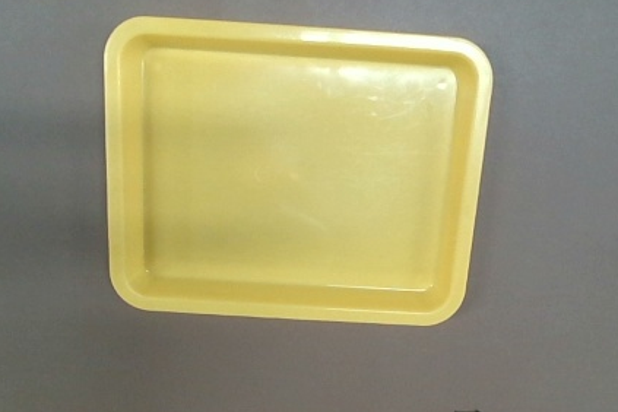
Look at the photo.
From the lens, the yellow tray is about 528mm away.
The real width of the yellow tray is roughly 331mm.
